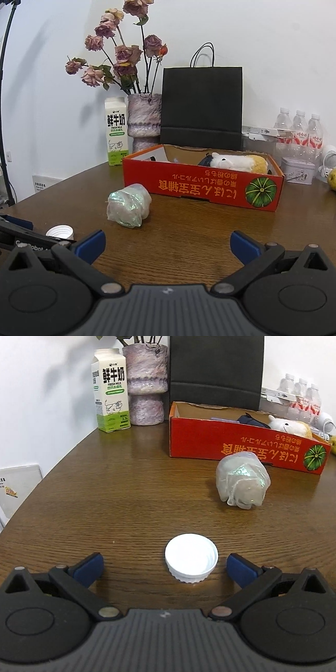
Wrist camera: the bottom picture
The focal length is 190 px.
Not the pixel distance, the real one: how far is the wooden table at x=128, y=495 from the white bottle cap at x=192, y=558, in inches? No need to be exact. Just the number. -> 5
Compute the norm of the vector from the red cardboard box at x=221, y=442 to the milk carton at x=110, y=391. Use inches. No need to be exact. Just the number. -> 12
3 in: is the white bottle cap at x=192, y=558 wider than that? True or false? -> False.
Tell me how far into the scene the milk carton at x=110, y=391 sits, measured from the camera. Use inches. No need to be exact. Just the number. -> 16
Work out whether the white bottle cap at x=192, y=558 or the wooden table at x=128, y=495 is the more distant one. -> wooden table
For this image, determine the depth of the red cardboard box at x=221, y=442. Use inches. No need to be exact. Just the number. -> 12
